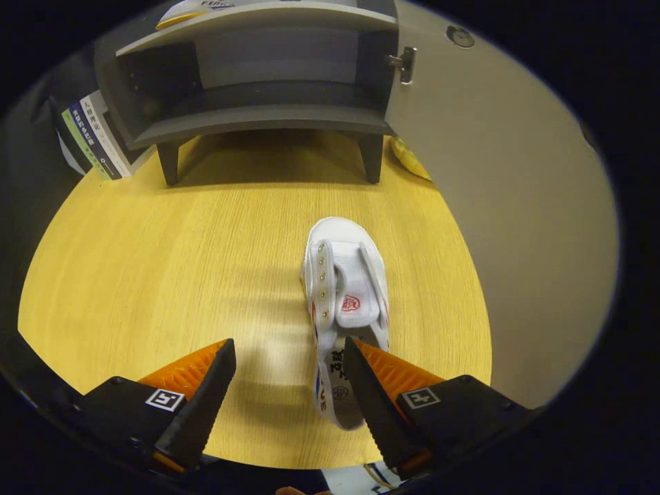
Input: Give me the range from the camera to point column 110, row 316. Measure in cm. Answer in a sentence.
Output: That's 17.1 cm.
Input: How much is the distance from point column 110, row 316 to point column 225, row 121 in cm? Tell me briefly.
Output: Just about 32.2 cm.
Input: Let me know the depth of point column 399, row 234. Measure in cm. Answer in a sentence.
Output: Point column 399, row 234 sits about 28.0 cm away.
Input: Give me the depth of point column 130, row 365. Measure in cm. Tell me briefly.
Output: Estimated at 14.6 cm.
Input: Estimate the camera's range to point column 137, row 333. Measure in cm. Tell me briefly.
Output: Estimated at 17.1 cm.
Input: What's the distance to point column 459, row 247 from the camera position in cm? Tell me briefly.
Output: 28.0 cm or so.
